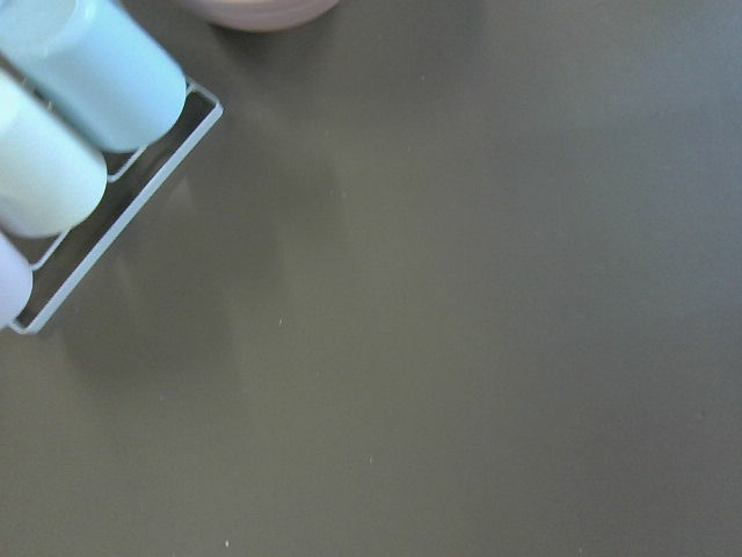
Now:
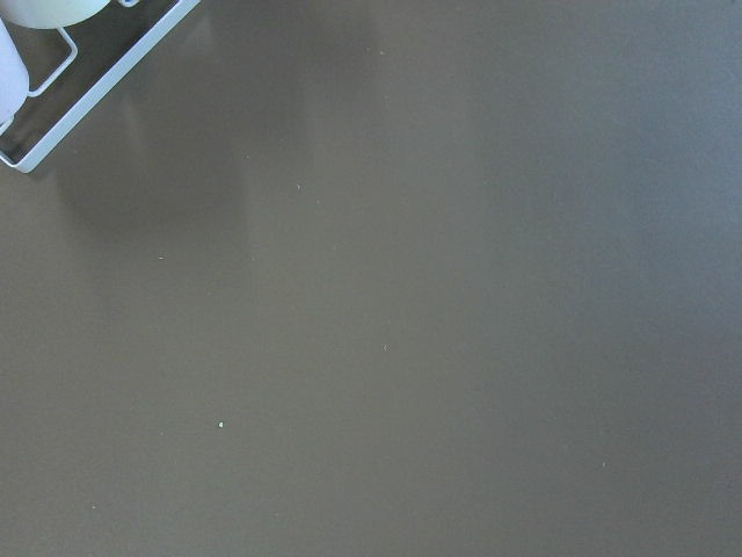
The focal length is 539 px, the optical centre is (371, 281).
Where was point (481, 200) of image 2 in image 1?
[443, 317]
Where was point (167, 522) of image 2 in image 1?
out of view
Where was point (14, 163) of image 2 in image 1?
[24, 327]
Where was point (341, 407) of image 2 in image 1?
[334, 520]
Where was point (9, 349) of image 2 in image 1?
[33, 495]
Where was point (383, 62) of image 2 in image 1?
[345, 201]
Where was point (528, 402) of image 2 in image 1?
[501, 498]
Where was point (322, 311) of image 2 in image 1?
[310, 433]
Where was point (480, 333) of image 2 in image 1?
[453, 439]
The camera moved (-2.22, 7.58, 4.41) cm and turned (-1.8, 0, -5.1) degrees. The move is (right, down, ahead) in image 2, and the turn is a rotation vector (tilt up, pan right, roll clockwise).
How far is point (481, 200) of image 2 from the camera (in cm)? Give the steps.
Same point in image 1: (443, 317)
Lens distortion: small
Without the rotation = (443, 317) rotated by (1.8, 0, 5.1) degrees = (440, 306)
Parallax in y = 306 − 200 = 106 px
Pixels from centre = 306 − 281 = 25 px
Depth = (focal length × move down − pixels from centre × move ahead) / parallax = (539 × 7.58 − 25 × 4.41) / 106 = (4085.62 − 110.25) / 106 = 3975.37 / 106 = 37.5 cm
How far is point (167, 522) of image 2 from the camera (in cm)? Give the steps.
Same point in image 1: out of view, so can't triangulate
Depth by eye ≈ 34.5 cm
